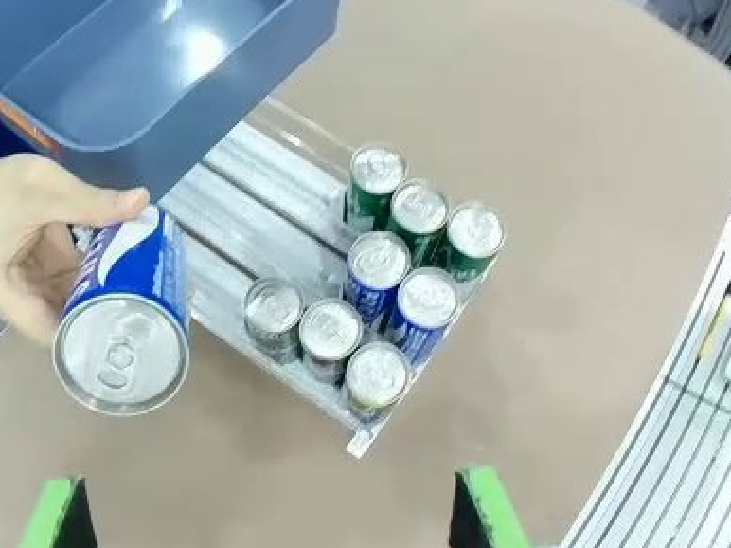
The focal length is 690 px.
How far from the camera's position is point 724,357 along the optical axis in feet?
2.85

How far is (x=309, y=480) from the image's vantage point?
2.089 ft

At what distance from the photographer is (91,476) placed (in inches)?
24.26

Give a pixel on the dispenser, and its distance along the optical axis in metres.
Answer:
[275, 182], 0.744 metres

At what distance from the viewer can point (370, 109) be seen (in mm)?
796

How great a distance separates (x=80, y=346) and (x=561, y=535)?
55.3cm

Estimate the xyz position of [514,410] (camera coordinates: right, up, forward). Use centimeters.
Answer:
(15.4, -13.8, 67.9)

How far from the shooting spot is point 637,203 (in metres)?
0.78

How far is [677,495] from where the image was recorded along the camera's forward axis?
78.9 cm

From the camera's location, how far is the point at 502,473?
25.77 inches

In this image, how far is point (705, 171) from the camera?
2.661 ft

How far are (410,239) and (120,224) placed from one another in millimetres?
336

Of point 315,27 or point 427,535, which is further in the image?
point 427,535

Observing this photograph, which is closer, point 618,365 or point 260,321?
point 260,321

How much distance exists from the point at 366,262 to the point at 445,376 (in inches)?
7.13

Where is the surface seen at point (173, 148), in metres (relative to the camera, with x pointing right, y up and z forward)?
(-0.128, 0.085, 0.443)

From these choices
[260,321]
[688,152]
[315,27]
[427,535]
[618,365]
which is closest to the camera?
[315,27]

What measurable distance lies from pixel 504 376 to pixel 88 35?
515 mm
